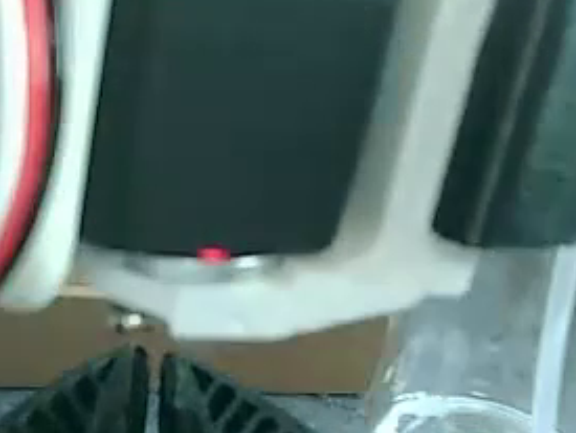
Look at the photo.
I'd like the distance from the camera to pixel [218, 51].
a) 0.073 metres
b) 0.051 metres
a)

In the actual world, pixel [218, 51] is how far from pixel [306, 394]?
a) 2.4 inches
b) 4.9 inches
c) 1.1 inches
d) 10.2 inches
d)

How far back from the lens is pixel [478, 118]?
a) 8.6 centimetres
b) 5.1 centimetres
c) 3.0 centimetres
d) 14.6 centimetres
a)

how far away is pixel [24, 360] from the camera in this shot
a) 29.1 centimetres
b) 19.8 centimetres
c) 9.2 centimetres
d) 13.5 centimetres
a)

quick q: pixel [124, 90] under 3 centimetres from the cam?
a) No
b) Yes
a)

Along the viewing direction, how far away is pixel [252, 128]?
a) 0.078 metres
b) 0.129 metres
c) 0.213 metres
a)

